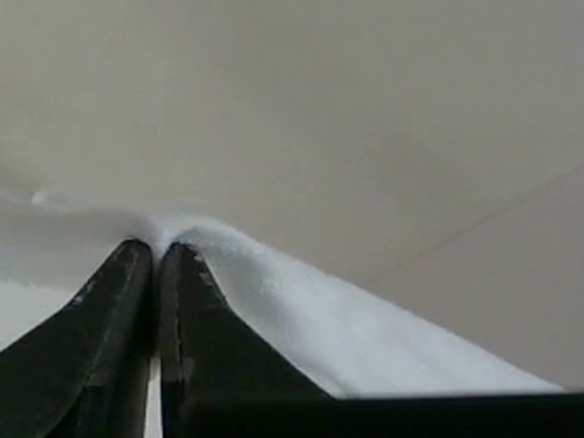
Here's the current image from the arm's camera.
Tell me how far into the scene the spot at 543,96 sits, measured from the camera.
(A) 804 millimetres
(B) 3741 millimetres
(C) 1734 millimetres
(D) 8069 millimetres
A
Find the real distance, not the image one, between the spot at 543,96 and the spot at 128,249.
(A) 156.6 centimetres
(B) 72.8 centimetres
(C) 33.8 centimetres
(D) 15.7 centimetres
B
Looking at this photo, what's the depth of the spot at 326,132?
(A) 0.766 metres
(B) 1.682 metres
A
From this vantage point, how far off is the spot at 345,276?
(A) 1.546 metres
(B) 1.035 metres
B
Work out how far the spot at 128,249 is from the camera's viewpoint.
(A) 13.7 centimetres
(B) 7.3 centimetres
A
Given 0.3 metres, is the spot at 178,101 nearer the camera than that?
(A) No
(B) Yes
A
